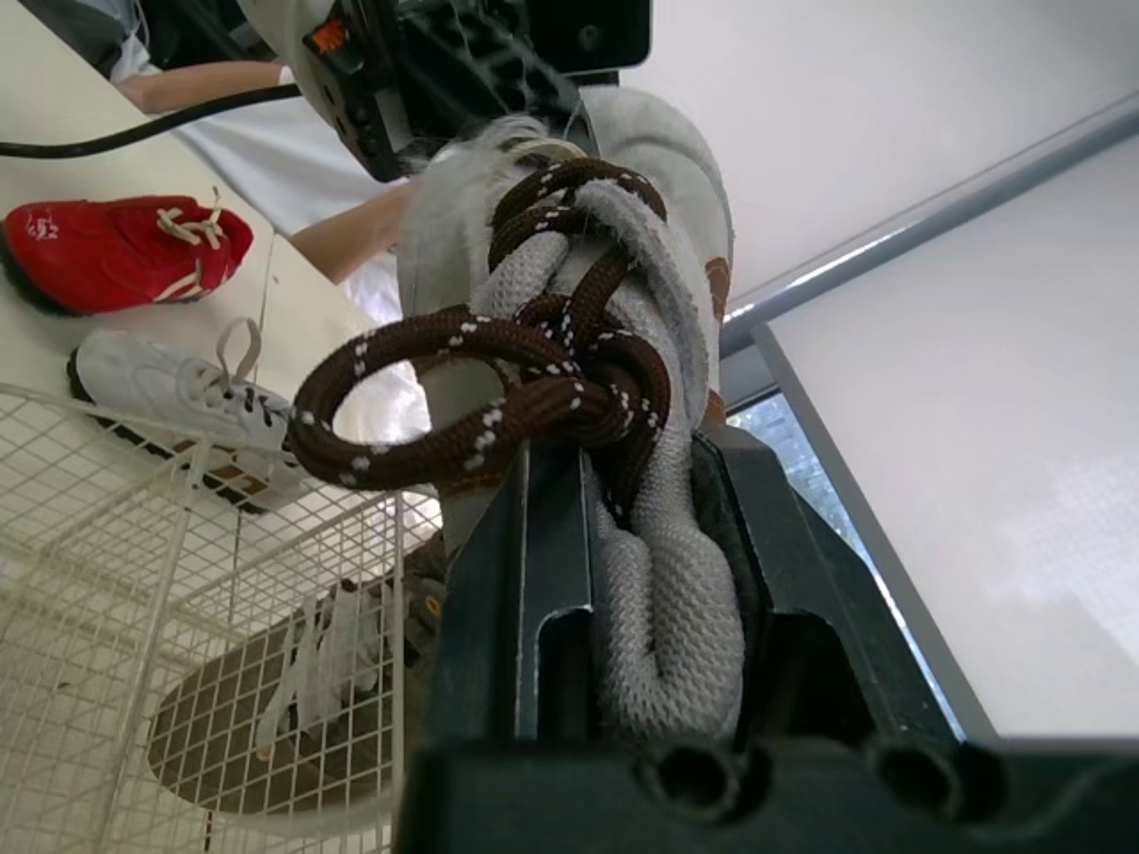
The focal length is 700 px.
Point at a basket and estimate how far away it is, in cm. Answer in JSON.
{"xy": [113, 570], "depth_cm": 33.1}
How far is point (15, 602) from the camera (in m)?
0.305
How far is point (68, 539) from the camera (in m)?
0.313
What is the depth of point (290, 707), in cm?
28.6
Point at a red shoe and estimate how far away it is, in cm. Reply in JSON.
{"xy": [77, 257], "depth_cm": 39.6}
